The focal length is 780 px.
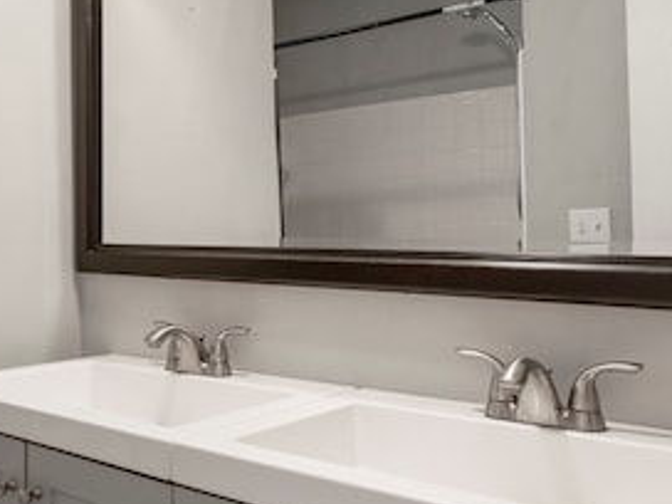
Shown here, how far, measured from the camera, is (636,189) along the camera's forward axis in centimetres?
125

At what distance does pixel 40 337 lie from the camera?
1743 mm

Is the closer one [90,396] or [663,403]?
[663,403]

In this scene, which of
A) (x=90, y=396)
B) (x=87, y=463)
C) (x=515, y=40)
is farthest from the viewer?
(x=90, y=396)

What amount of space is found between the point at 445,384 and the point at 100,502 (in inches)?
24.1

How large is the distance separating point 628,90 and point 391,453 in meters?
0.65

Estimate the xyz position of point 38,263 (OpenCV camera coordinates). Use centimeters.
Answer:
(-70, 3, 174)

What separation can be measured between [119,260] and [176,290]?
158mm

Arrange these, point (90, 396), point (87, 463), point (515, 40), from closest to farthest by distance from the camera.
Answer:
point (87, 463), point (515, 40), point (90, 396)

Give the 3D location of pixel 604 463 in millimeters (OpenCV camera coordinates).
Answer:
(345, 285, 1150)

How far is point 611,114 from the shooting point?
1.28m

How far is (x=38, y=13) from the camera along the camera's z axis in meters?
1.74

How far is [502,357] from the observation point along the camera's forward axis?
1.34 metres

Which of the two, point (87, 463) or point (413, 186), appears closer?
point (87, 463)

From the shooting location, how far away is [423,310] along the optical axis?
55.4 inches

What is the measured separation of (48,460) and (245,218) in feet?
2.19

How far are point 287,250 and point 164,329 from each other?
12.2 inches

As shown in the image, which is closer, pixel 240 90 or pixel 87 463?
pixel 87 463

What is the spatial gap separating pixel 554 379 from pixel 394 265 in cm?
30

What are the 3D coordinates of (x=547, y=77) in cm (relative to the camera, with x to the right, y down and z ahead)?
(31, -27, 132)

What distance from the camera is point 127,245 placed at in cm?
175

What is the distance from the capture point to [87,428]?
110cm

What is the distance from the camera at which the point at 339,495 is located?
35.0 inches
